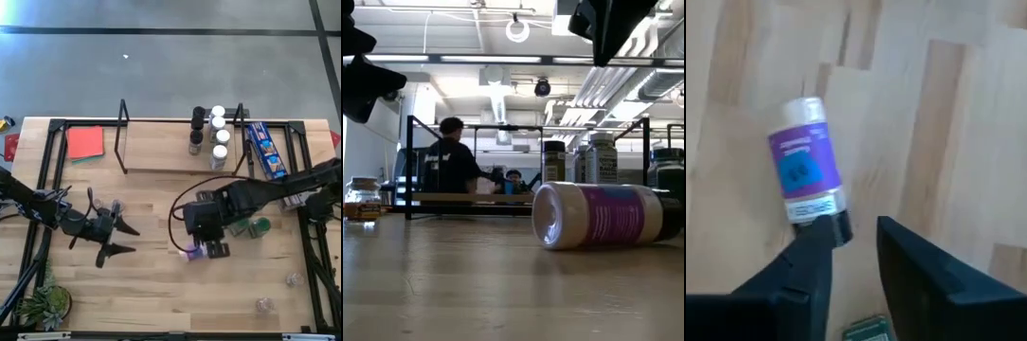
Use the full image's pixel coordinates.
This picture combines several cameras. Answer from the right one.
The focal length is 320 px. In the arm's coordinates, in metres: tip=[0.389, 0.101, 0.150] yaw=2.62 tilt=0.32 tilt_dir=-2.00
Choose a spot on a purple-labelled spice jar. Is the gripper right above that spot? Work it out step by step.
Purple-labelled spice jar: at (804, 173)
Spot straight below the gripper: (844, 193)
Gap right in the picture ≈ -0.029 m
Gap up in the picture ≈ 0.014 m
Picture right, in the arm's axes = (cos(yaw), sin(yaw)) = (cos(2.62), sin(2.62)) = (-0.867, 0.498)
Picture up, in the arm's axes = (-sin(yaw), cos(yaw)) = (-0.498, -0.867)
Move = gap right * picture right + gap up * picture up = -0.029 * (-0.867, 0.498) + 0.014 * (-0.498, -0.867) = (0.018, -0.027) m
Goal = tip + move = (0.389, 0.101) + (0.018, -0.027) = (0.407, 0.074) m
Distance to move = sqrt(0.018^2 + (-0.027)^2) = 0.032 m
Lined up (within 0.02 m)? 0.032 >= 0.02, so no
